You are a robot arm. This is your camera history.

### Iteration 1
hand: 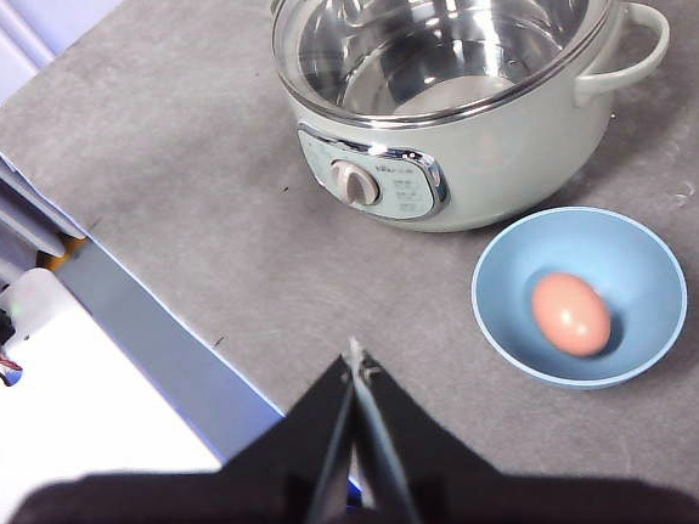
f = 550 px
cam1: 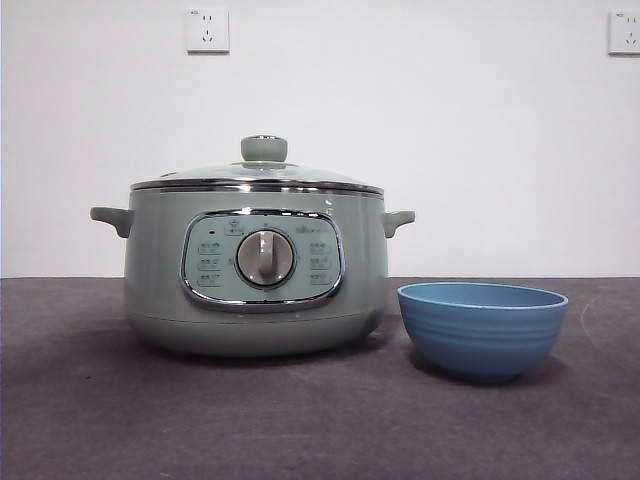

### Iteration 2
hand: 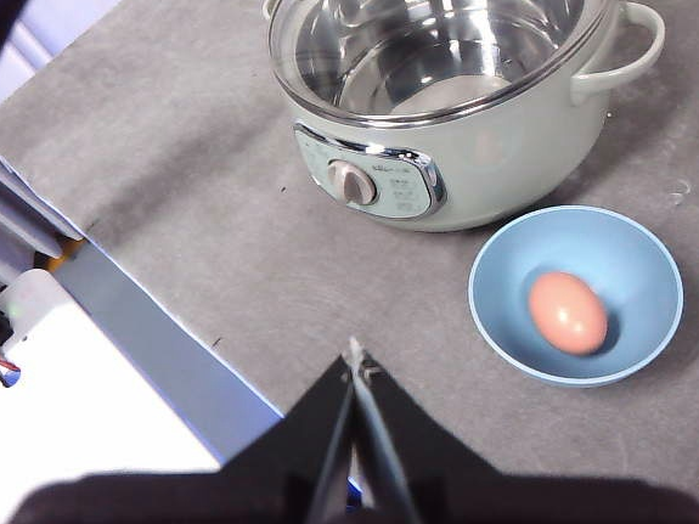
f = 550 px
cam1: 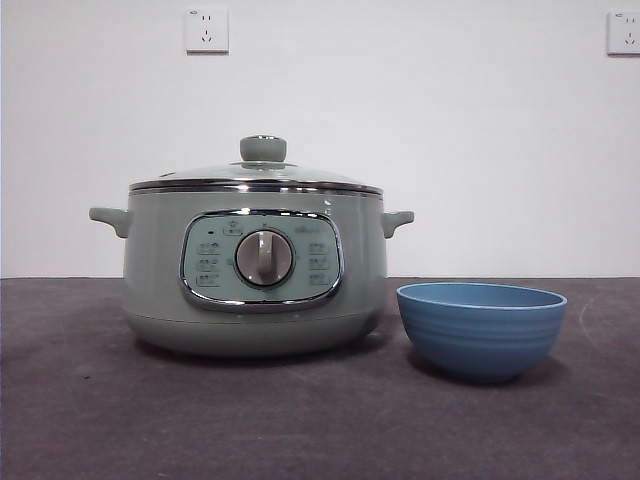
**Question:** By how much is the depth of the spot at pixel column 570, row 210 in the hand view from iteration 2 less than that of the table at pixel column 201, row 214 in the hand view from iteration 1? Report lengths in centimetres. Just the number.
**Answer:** 17.8

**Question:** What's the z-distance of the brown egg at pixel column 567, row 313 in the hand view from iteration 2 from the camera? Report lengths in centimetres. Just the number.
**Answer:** 34.3

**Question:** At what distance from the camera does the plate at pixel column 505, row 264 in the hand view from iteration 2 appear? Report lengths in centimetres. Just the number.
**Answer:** 37.2

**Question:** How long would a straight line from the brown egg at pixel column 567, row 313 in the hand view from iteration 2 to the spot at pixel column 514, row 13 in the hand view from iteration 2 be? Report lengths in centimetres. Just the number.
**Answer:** 25.2

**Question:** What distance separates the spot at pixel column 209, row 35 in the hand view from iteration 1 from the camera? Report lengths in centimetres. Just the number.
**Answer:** 69.3

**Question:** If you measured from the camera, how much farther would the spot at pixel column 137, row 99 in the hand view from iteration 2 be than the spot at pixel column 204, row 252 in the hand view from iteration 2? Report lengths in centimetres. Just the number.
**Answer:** 15.8

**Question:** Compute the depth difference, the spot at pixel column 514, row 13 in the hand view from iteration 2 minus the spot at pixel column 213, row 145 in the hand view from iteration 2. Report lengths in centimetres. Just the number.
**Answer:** -14.1

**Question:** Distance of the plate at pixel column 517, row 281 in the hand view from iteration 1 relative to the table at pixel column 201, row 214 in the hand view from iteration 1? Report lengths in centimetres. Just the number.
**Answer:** 31.0

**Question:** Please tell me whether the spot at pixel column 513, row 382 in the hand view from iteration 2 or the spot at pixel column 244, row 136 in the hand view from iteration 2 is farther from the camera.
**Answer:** spot at pixel column 244, row 136 in the hand view from iteration 2

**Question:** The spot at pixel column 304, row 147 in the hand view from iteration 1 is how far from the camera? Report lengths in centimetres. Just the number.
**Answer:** 40.7

